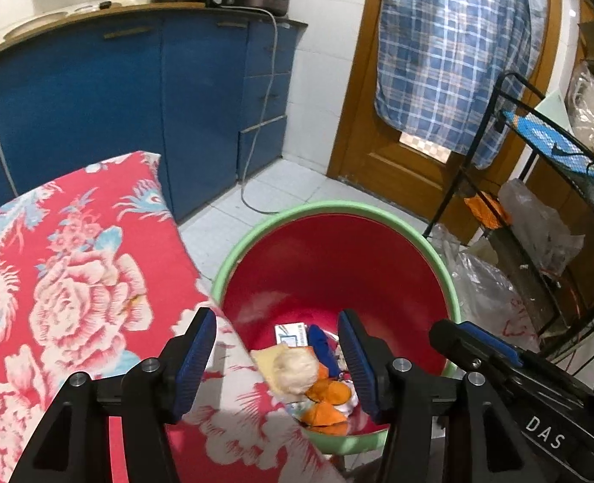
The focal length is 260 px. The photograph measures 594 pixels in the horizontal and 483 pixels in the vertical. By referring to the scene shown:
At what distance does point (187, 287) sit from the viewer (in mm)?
176

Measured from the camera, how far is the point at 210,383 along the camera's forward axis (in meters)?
0.132

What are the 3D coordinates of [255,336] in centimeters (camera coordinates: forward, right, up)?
(39.2, -6.5, -14.9)

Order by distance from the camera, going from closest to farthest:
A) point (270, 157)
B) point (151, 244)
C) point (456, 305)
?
point (151, 244) → point (456, 305) → point (270, 157)

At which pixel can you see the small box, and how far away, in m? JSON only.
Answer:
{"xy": [291, 334], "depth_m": 0.424}

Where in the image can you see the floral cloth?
(50, 294)

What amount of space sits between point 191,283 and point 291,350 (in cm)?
18.7

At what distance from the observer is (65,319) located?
5.16 inches

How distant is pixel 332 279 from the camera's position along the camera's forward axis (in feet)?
1.244

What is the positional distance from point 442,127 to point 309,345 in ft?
3.465

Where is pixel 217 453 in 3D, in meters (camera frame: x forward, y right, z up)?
(0.104, -0.041, -0.115)

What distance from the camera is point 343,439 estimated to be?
0.142 metres

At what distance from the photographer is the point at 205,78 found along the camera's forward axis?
0.697 meters

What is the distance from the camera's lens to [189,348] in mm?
83

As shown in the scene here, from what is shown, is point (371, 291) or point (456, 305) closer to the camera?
point (456, 305)

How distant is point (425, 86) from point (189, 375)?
1.231 m

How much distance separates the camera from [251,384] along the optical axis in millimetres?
136

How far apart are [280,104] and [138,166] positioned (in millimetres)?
1093

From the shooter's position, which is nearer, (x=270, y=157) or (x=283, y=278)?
(x=283, y=278)
